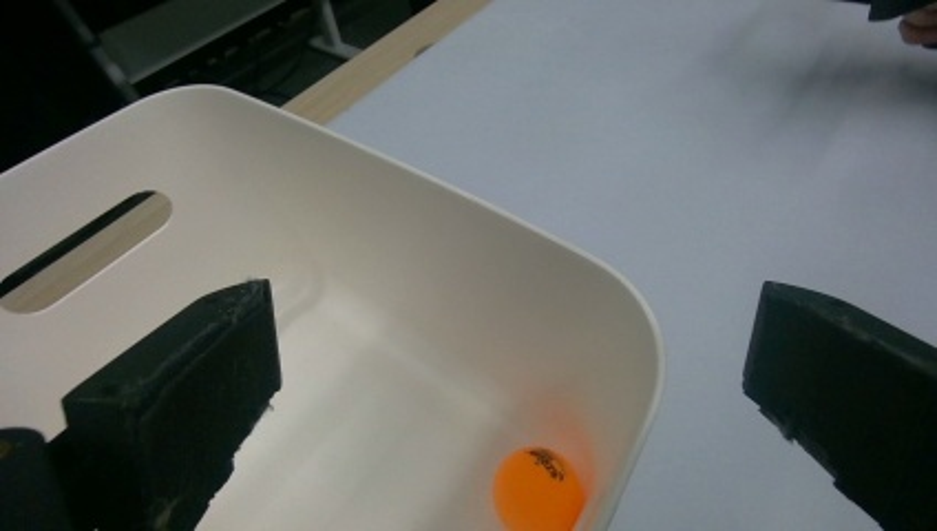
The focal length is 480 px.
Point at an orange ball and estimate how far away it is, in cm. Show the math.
Position in the image: (538, 487)
Endpoints: (493, 488), (582, 488)
Span in pixels = 582 - 493 = 89 px
Real span: about 4.2 cm
Distance = focal length * real span / span in pixels = 480 * 4.2 / 89 = 22.7 cm
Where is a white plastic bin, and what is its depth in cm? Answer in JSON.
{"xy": [469, 341], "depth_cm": 25.1}
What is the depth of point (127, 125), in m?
0.22
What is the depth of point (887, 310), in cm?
28.9
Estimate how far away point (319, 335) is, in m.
0.31
